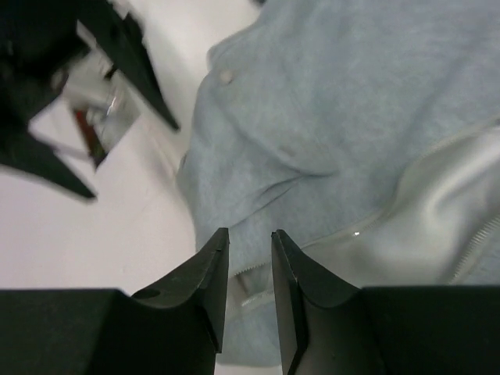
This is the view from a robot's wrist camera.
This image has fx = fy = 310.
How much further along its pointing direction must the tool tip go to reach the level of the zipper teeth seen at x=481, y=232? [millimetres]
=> 38 millimetres
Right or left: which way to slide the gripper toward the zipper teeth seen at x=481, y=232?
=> right
